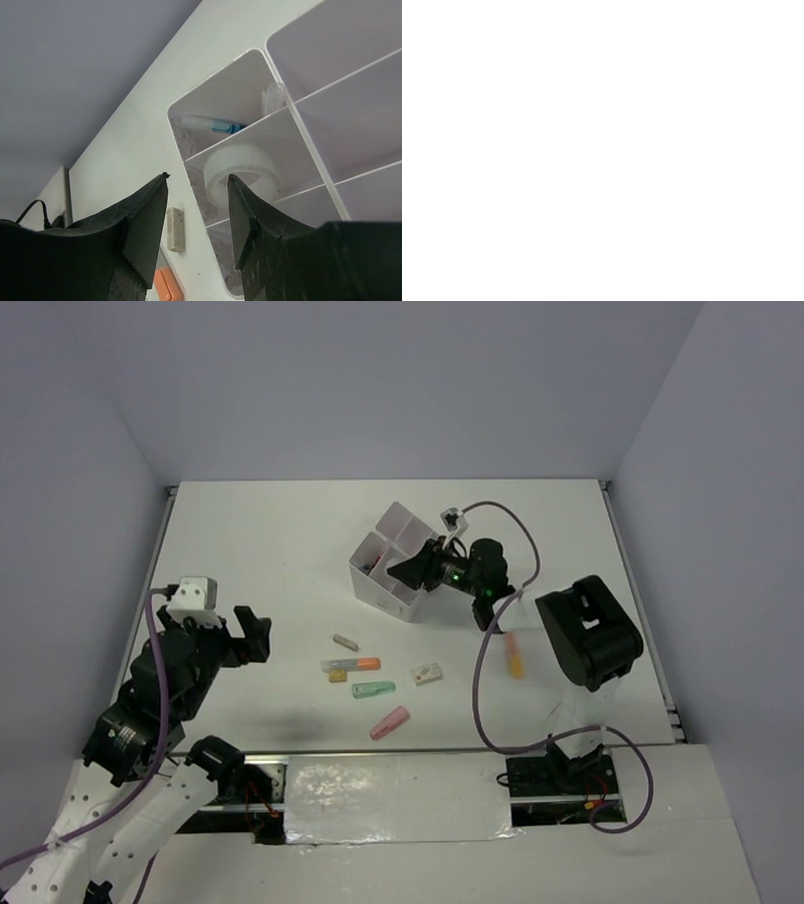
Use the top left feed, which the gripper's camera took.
(1) Of the blue pen located at (210, 124) and the box located at (302, 120), which sits deeper in the scene?
Solution: the blue pen
(2) Of point (44, 180) and point (177, 54), which sits deeper in the scene?
Solution: point (44, 180)
(3) Of point (184, 141) and point (257, 149), which sits deeper in the scene?
Solution: point (184, 141)
